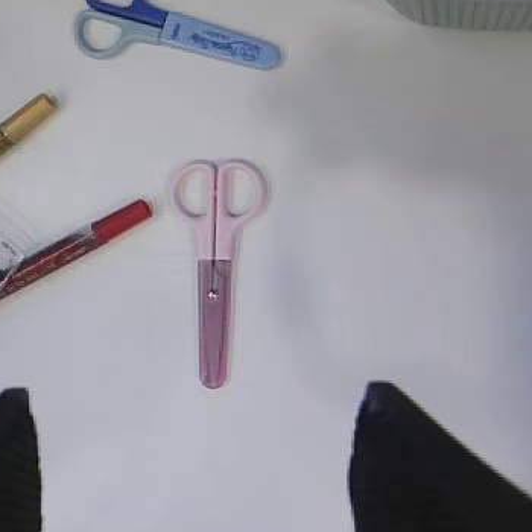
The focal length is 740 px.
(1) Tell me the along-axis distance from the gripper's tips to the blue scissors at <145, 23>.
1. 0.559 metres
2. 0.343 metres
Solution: 2
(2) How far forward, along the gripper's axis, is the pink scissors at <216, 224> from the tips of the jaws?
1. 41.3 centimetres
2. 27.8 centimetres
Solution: 2
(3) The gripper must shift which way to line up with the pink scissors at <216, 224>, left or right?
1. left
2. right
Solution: 2
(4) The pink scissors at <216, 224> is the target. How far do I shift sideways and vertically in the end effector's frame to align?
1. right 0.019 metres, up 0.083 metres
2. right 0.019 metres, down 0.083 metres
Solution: 2
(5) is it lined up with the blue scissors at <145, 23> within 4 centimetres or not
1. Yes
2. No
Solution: 1
